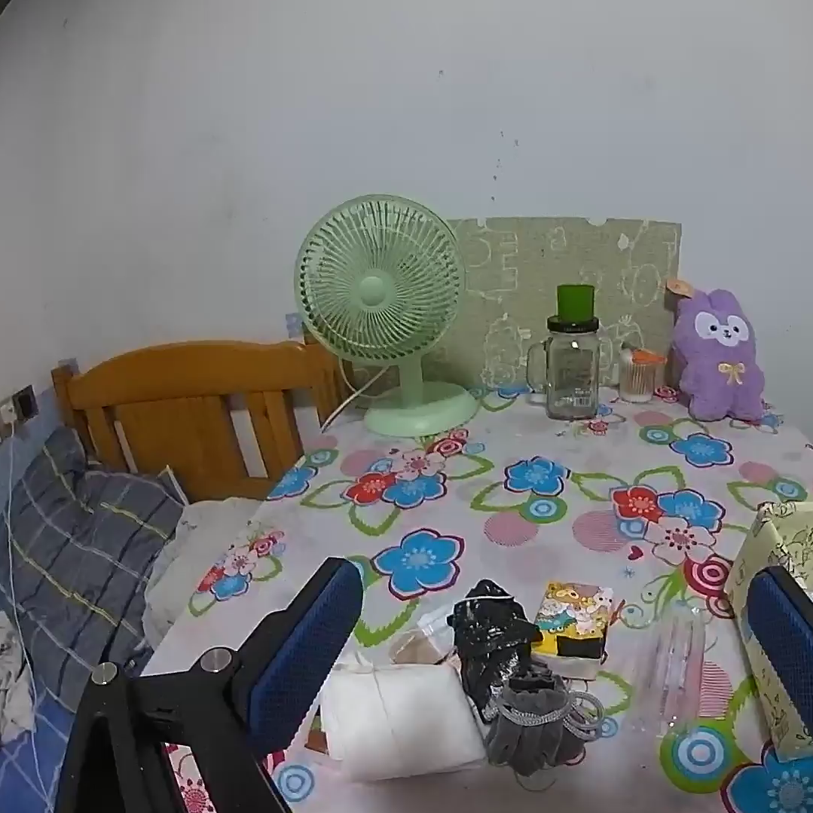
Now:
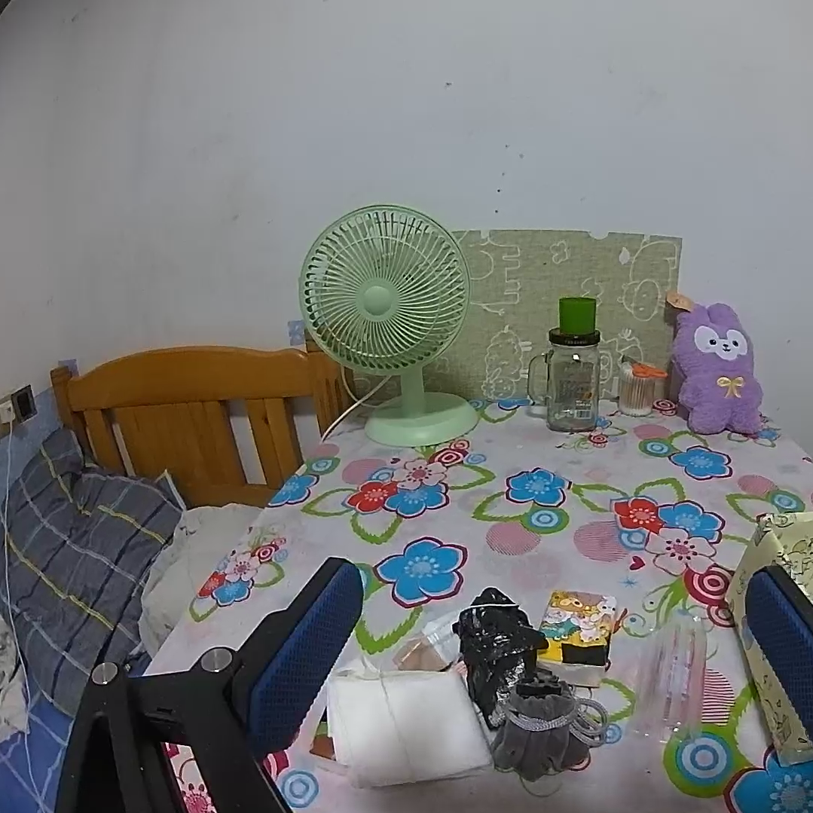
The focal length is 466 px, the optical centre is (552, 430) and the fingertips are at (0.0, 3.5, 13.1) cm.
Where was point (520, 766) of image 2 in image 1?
[513, 761]
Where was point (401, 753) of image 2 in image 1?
[395, 748]
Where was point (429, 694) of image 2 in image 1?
[423, 688]
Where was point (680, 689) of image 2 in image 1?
[676, 682]
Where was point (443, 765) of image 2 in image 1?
[437, 760]
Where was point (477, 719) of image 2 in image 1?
[471, 713]
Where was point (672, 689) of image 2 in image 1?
[669, 683]
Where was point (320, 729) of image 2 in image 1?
[314, 724]
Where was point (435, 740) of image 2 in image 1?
[428, 735]
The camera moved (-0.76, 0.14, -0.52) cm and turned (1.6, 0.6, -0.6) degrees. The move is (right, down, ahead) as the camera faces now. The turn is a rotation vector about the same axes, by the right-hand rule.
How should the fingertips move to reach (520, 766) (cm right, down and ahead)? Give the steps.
Same point in image 1: (513, 761)
Lens distortion: too large to triangulate
Estimated depth ≈ 21.2 cm
Right of the camera ≈ -1.8 cm
Down from the camera ≈ 19.0 cm
Offset = (right, down, depth) − fingertips = (-1.8, 19.0, 21.2) − (0.0, 3.5, 13.1) = (-1.8, 15.5, 8.1) cm
Between the fingers? no
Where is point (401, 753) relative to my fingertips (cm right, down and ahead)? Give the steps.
Same point in image 1: (395, 748)
Lens distortion: too large to triangulate
Estimated depth ≈ 19.6 cm
Right of the camera ≈ -8.1 cm
Down from the camera ≈ 17.4 cm
Offset = (right, down, depth) − fingertips = (-8.1, 17.4, 19.6) − (0.0, 3.5, 13.1) = (-8.1, 13.9, 6.5) cm
Between the fingers? no
